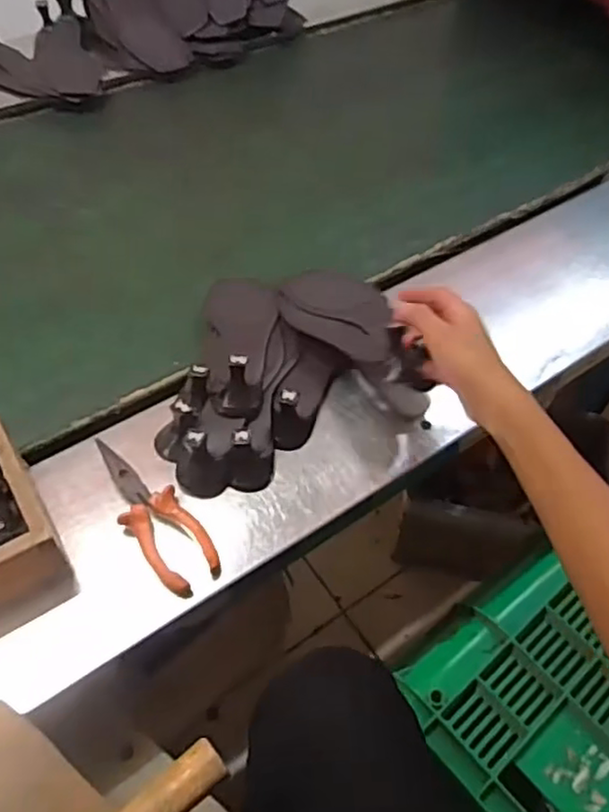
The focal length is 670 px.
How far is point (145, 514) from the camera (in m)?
0.556
